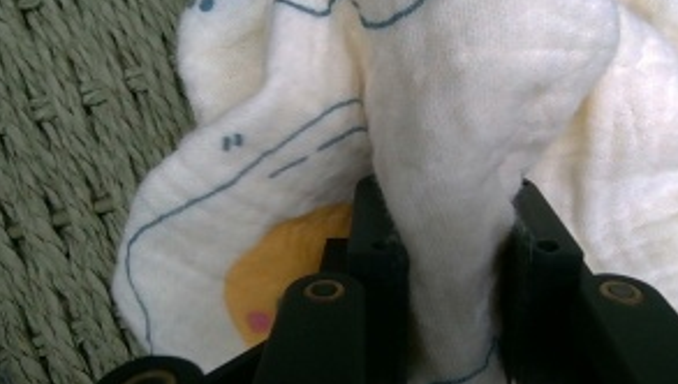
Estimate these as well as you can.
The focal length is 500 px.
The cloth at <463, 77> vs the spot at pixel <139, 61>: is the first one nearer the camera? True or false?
True

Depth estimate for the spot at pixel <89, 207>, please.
13 cm

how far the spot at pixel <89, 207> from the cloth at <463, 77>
9 cm

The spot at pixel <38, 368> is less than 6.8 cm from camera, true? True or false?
False

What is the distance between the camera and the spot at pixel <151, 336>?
10 cm

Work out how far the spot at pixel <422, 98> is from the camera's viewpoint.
8 cm

